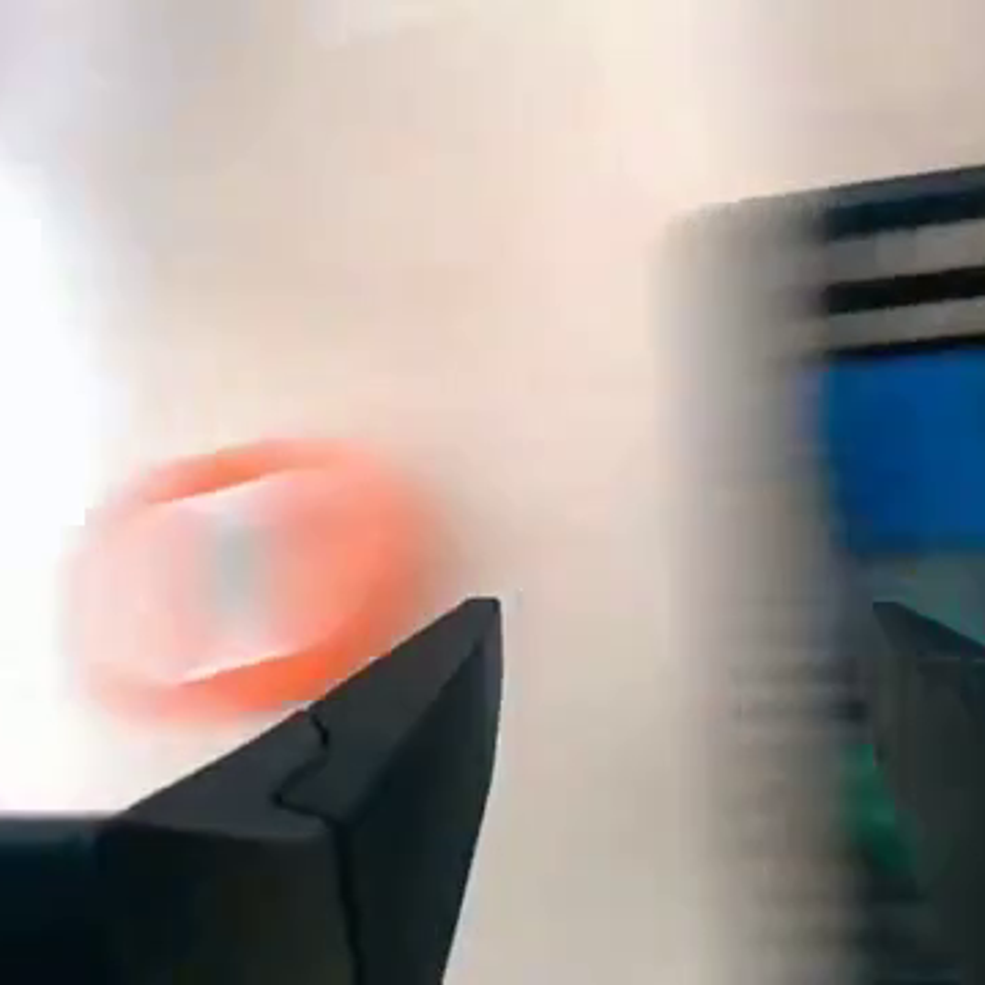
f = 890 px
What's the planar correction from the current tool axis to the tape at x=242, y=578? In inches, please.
3.7 in left / 1.3 in down
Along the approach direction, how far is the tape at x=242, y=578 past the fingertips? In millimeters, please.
84 mm
